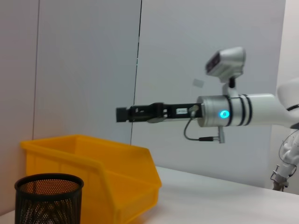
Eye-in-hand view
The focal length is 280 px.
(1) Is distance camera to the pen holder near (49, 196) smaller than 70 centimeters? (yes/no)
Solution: Yes
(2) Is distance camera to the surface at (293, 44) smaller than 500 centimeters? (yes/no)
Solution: Yes
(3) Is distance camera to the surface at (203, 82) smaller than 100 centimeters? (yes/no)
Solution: Yes
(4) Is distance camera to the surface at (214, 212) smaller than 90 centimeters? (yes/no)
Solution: Yes
